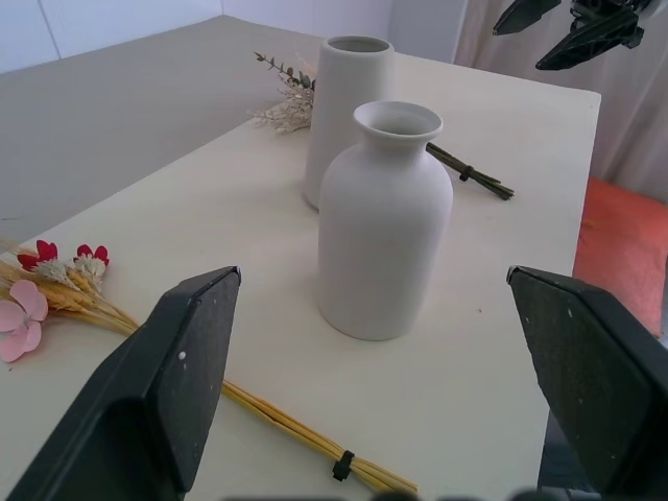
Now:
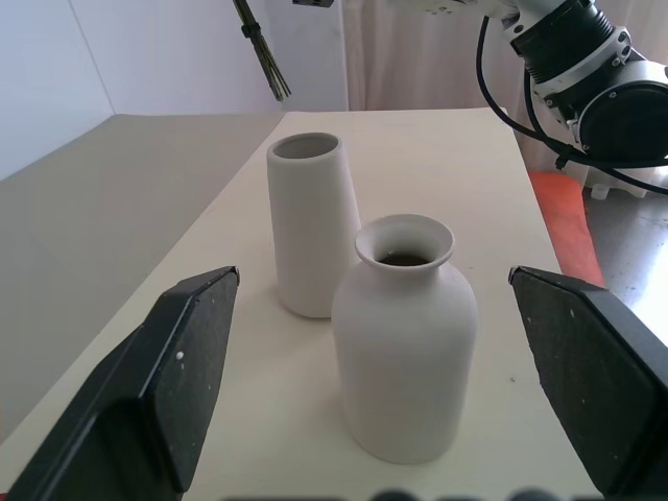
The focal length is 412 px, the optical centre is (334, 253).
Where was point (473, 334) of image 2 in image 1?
[441, 230]
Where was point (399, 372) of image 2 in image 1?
[362, 237]
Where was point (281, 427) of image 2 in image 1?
[263, 280]
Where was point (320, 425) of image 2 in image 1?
[296, 289]
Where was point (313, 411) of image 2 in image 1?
[294, 278]
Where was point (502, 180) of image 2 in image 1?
[562, 156]
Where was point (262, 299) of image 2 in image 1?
[289, 187]
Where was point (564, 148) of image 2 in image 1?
moved
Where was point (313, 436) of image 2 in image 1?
[286, 295]
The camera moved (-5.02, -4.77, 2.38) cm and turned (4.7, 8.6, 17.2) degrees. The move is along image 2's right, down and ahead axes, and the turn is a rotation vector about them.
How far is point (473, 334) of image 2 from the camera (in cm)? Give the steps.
Match in image 1: (441, 230)
Lens distortion: small
Without the rotation = (441, 230) rotated by (-4.7, -8.6, -17.2) degrees = (371, 243)
Disparity in x = 371 − 473 = -102 px
Pixels from centre = 371 − 334 = 37 px
Depth = (focal length × move right − pixels from centre × move ahead) / disparity = (412 × (-5.02) − 37 × 2.38) / (-102) = (-2068.24 − 88.06) / (-102) = -2156.3 / (-102) = 21.1 cm
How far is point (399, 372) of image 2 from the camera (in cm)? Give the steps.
Match in image 1: (362, 237)
Lens distortion: small
Without the rotation = (362, 237) rotated by (-4.7, -8.6, -17.2) degrees = (300, 272)
Disparity in y = 272 − 372 = -100 px
Pixels from centre = 272 − 253 = 19 px
Depth = (focal length × move down − pixels from centre × move ahead) / disparity = (412 × (-4.77) − 19 × 2.38) / (-100) = (-1965.24 − 45.22) / (-100) = -2010.46 / (-100) = 20.1 cm
